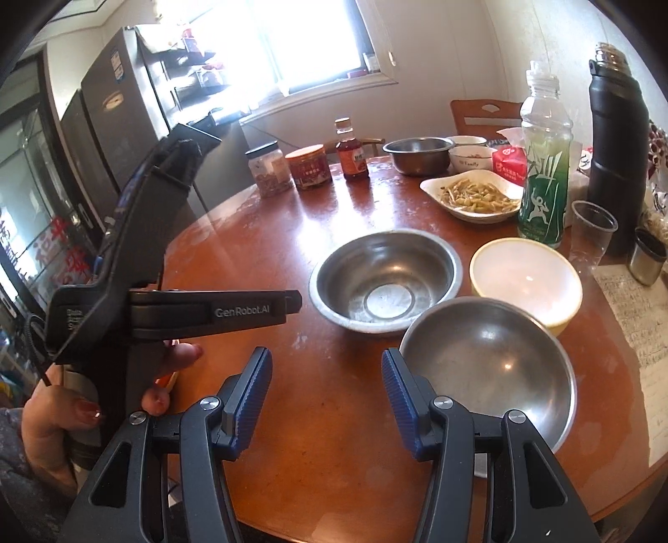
Operator: I'd like the distance from the camera to the point at (297, 345). Report lengths in millimetres. Return JSON.
Robot: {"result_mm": 253}
Operator: I'd like the distance from the camera to the point at (483, 388). Report lengths in millimetres. Return JSON.
Robot: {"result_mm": 140}
Operator: I'd like the distance from the camera to the point at (323, 101). Report lengths in millimetres. Return JSON.
Robot: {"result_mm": 1143}
Operator: I'd like the distance from the camera to the point at (209, 317). Report lengths in millimetres. Return JSON.
Robot: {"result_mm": 104}
Operator: I'd like the distance from the camera to the point at (542, 352). Report lengths in millimetres. Return JSON.
Robot: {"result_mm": 118}
Operator: I'd like the distance from the camera to the point at (313, 104). Report lengths in millimetres. Return JSON.
Robot: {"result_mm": 1158}
Operator: What's the straight distance from the point at (495, 419) over to the point at (323, 101) (millimetres)? Return JSON.
Robot: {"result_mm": 1506}
